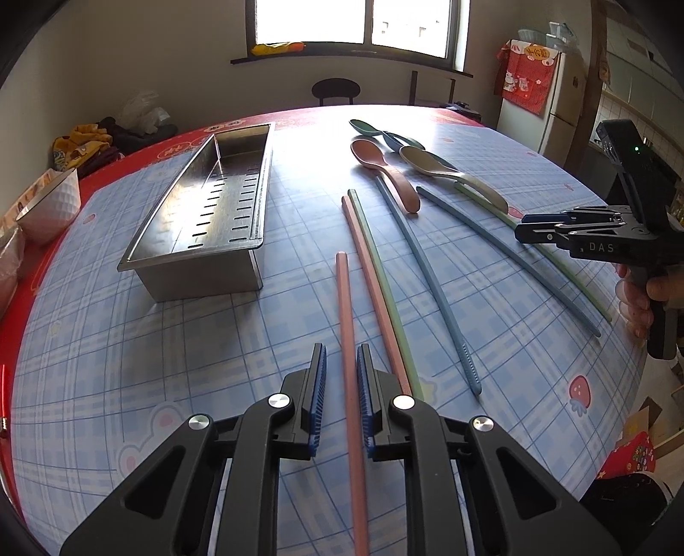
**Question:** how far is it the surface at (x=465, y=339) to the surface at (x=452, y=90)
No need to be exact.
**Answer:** 194 cm.

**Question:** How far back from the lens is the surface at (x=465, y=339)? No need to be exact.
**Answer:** 14 cm.

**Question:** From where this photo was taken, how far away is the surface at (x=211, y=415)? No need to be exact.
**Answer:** 11 cm.

